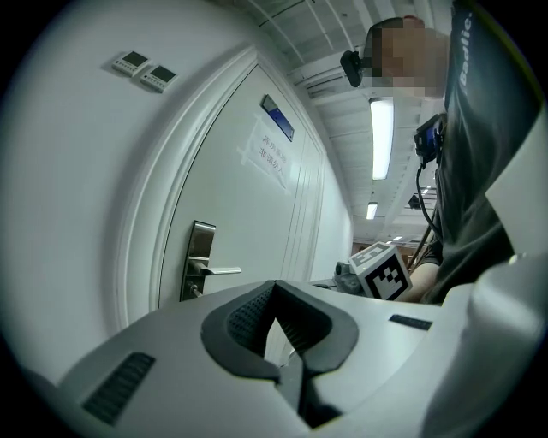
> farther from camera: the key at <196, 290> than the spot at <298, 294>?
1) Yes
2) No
1)
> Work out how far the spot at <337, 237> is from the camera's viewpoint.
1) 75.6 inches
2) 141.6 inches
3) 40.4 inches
1)
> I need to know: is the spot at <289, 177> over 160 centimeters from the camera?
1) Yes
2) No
2)
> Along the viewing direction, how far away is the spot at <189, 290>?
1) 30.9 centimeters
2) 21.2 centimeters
1)
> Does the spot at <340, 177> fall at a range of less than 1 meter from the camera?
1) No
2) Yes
1)
